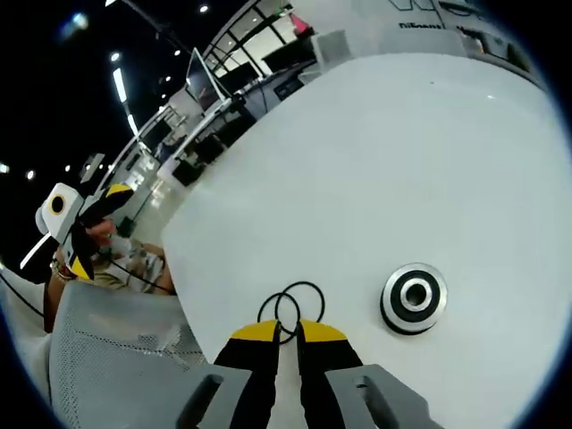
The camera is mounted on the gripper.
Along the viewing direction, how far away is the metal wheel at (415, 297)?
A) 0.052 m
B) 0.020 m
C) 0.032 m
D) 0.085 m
D) 0.085 m

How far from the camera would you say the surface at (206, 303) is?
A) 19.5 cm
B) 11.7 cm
A) 19.5 cm

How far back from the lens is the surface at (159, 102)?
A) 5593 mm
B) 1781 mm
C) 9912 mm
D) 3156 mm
D) 3156 mm

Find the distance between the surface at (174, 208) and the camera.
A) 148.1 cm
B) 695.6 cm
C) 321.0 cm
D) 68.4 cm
C) 321.0 cm

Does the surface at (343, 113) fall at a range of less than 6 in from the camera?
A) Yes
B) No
B) No

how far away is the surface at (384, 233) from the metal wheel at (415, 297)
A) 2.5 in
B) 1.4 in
A) 2.5 in

